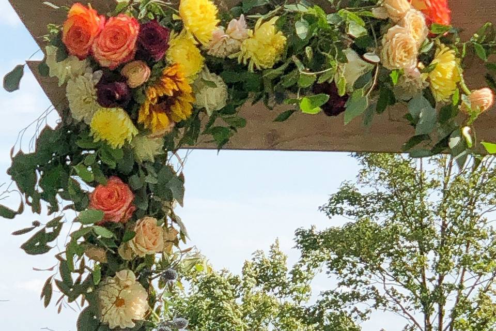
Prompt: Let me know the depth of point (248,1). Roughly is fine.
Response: approx. 1.4 m

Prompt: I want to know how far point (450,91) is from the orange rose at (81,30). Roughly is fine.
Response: approx. 0.5 m

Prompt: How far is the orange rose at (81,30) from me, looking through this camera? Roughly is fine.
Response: approx. 1.3 m

